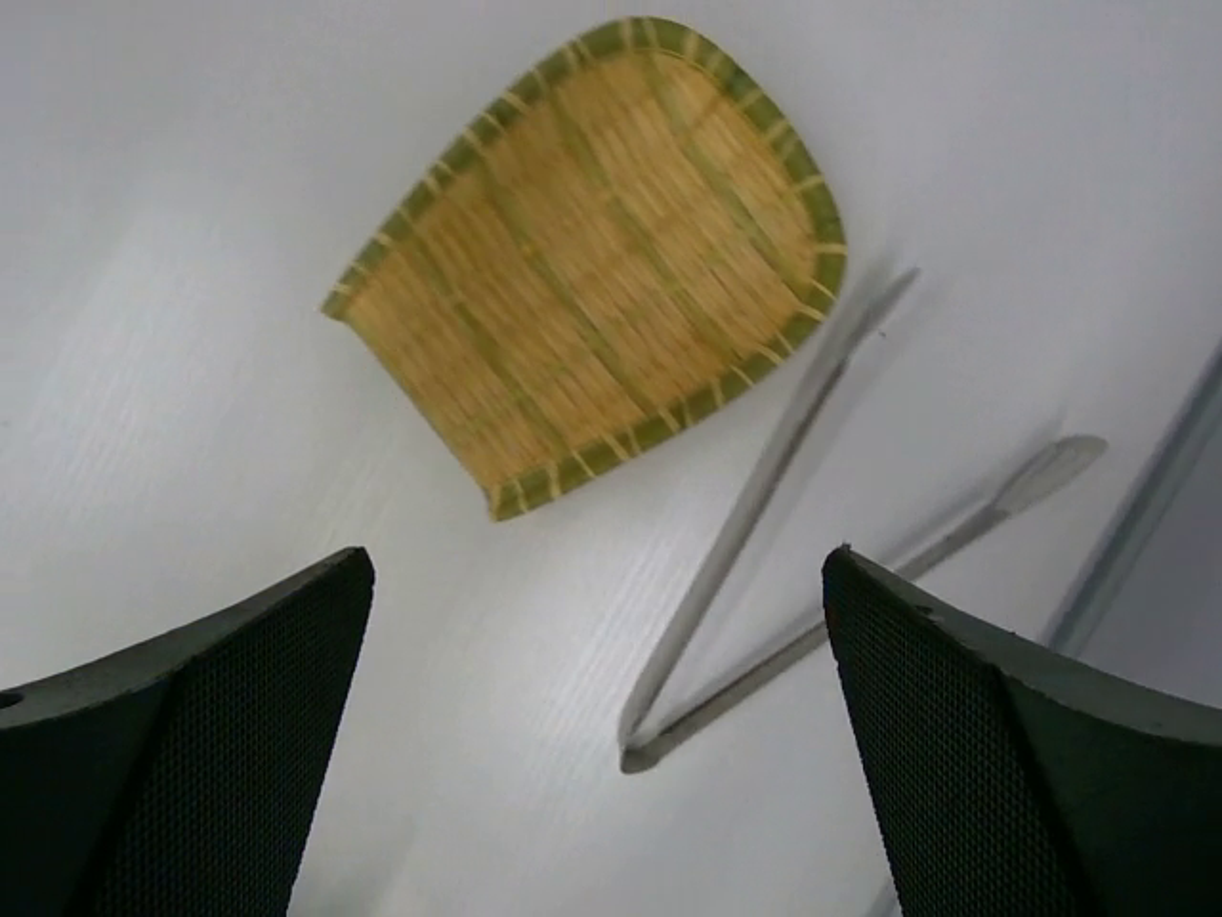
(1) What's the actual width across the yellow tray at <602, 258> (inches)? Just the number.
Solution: 8.2
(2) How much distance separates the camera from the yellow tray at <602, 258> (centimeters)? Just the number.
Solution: 35.5
